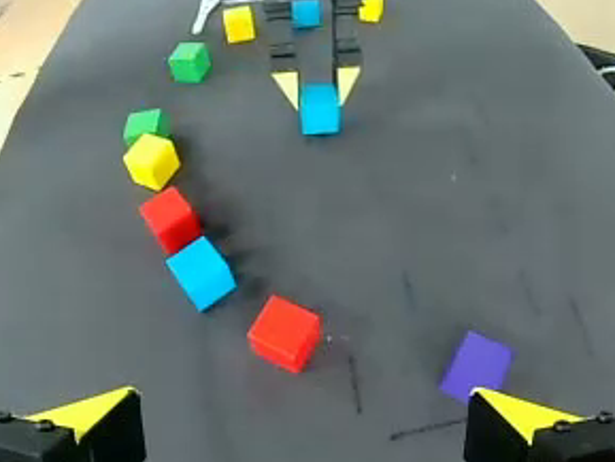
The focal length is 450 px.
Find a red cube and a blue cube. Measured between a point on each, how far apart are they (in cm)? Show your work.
Red cube: at (286, 333), depth ≈ 24.6 cm
Blue cube: at (201, 265), depth ≈ 27.2 cm
Difference across the image ≈ 6.6 cm
Depth difference = 27.2 - 24.6 = 2.6 cm
Straight-line distance = sqrt(difference across the image^2 + depth difference^2) = sqrt(6.6^2 + 2.6^2) = 7.1 cm
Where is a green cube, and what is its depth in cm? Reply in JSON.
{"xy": [190, 62], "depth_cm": 40.5}
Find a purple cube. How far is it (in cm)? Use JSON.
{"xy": [479, 365], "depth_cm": 22.9}
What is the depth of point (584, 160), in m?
0.351
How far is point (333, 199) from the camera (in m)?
0.335
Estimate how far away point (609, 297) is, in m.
0.278
